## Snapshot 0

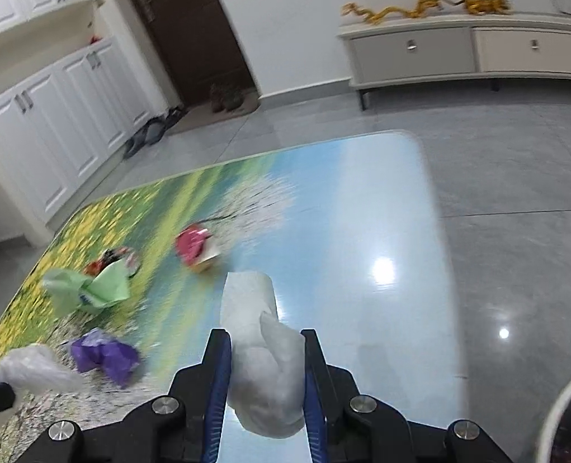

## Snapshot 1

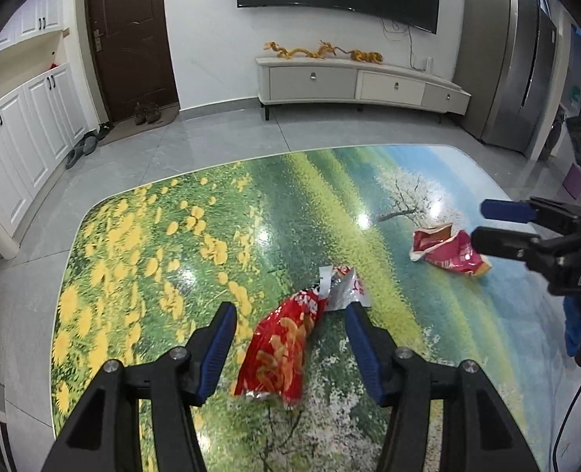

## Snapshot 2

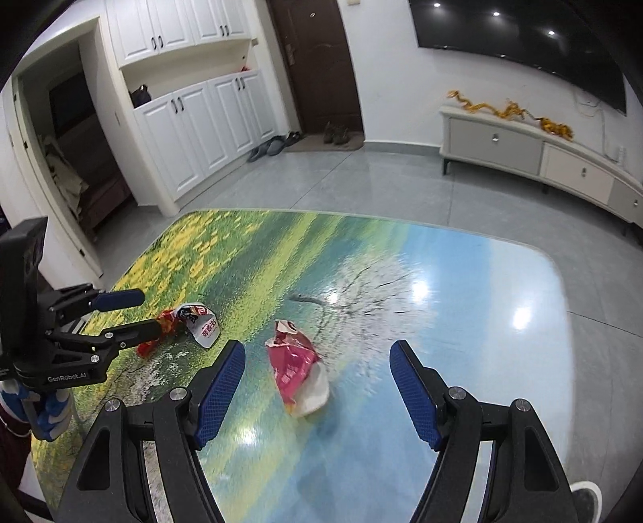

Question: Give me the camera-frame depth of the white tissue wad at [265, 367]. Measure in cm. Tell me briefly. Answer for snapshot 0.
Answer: Maybe 10.4 centimeters.

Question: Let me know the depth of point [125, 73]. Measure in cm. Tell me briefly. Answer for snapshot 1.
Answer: Depth: 150.4 centimeters.

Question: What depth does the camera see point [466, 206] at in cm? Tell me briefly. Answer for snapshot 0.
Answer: Roughly 91.8 centimeters from the viewpoint.

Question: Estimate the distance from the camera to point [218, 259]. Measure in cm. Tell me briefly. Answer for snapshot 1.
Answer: About 18.5 centimeters from the camera.

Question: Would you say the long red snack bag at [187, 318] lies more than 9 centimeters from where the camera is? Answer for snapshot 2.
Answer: yes

